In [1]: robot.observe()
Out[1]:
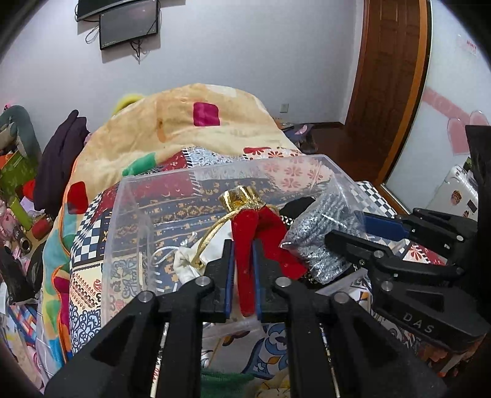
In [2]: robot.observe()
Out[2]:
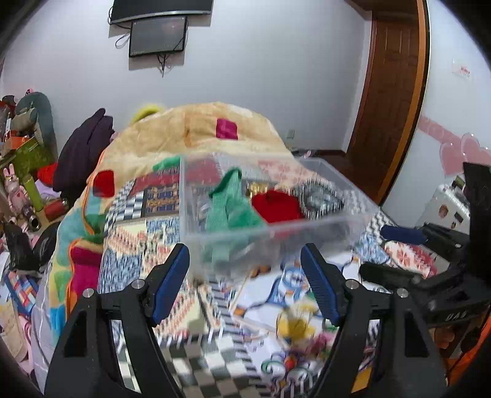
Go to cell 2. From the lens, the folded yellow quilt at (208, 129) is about 63.0 cm away.
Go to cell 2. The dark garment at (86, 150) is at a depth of 49.0 cm.
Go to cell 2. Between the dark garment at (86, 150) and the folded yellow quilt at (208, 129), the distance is 47.9 cm.
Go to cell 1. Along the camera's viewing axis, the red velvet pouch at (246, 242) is 12.1 cm out.
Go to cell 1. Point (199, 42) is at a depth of 92.7 cm.
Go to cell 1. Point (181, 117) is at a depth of 51.0 cm.
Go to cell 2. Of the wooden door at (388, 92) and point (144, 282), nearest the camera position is point (144, 282).
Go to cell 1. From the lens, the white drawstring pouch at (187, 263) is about 16.0 cm away.
